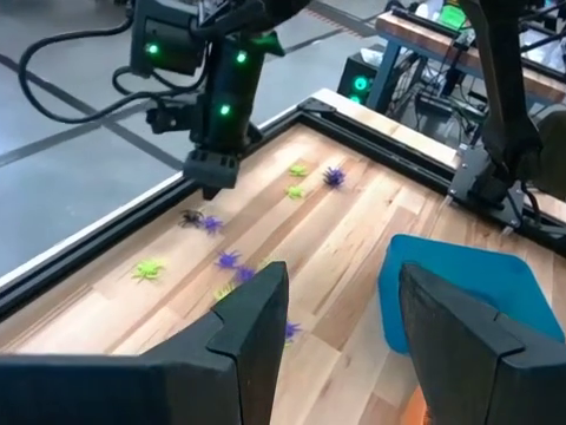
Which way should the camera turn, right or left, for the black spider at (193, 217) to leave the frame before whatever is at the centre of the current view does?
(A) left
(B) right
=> (B)
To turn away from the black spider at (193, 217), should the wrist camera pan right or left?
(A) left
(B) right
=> (B)
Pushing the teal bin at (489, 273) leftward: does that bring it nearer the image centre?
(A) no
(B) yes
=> (B)
